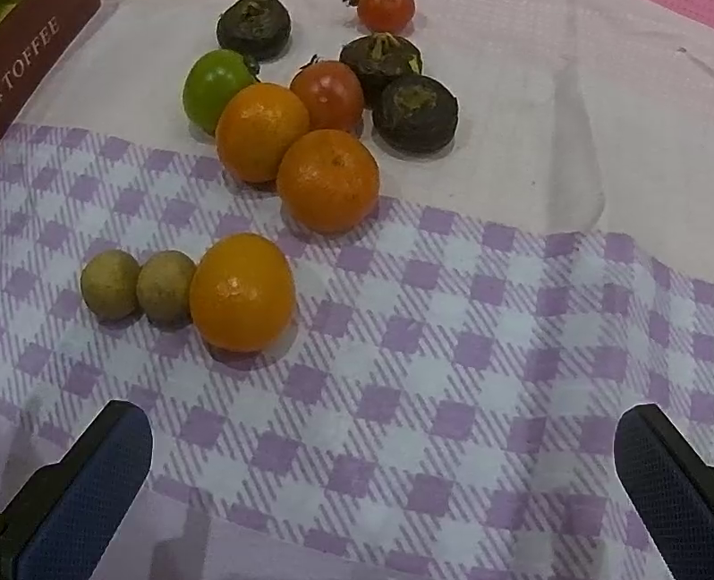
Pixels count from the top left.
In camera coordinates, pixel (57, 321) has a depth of 20 centimeters.
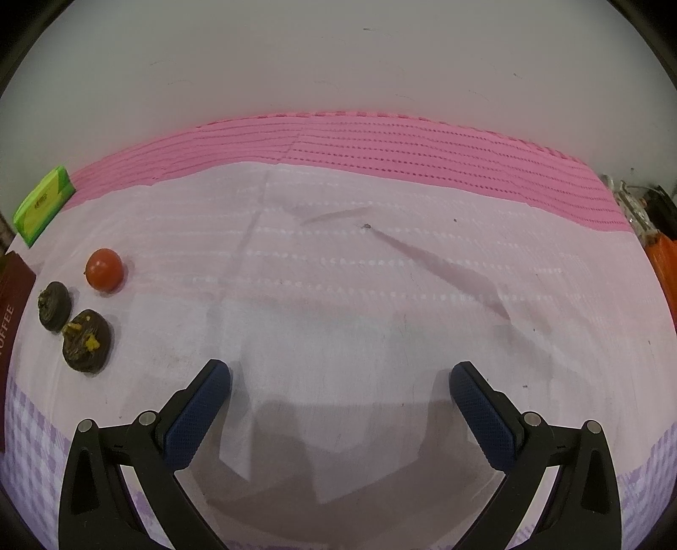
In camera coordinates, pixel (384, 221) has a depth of 16 centimeters.
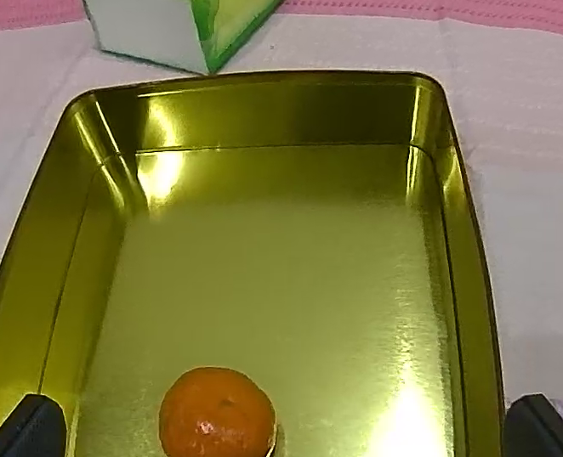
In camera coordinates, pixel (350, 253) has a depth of 23 centimeters.
